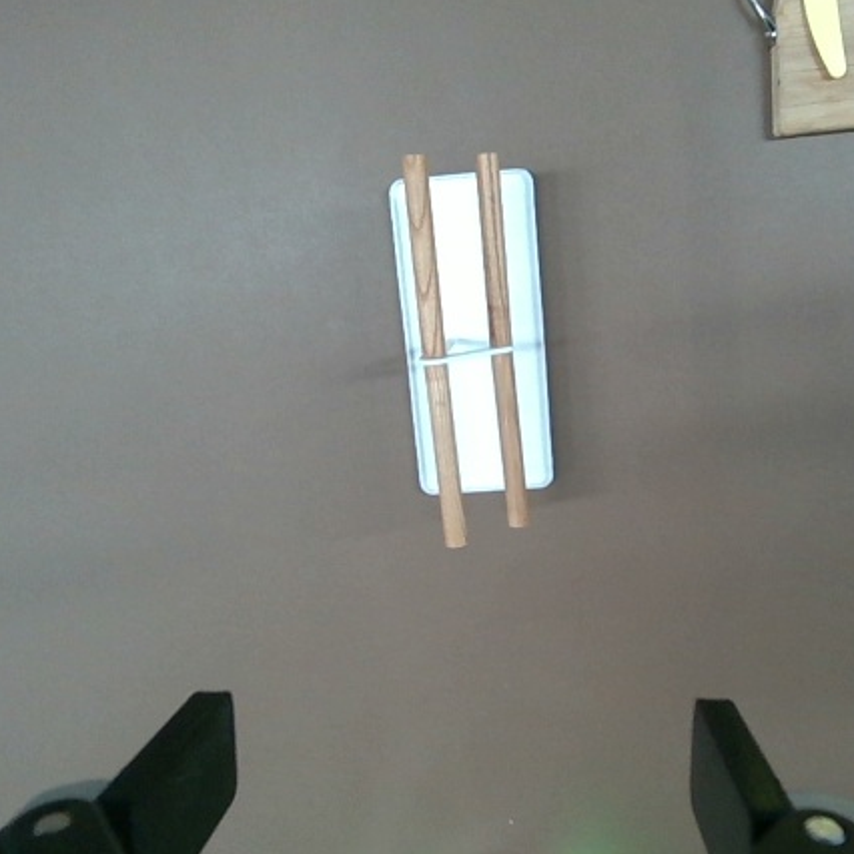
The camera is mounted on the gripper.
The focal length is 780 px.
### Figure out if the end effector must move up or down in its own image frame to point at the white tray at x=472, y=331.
up

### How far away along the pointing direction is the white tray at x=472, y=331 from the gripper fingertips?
about 40.0 centimeters

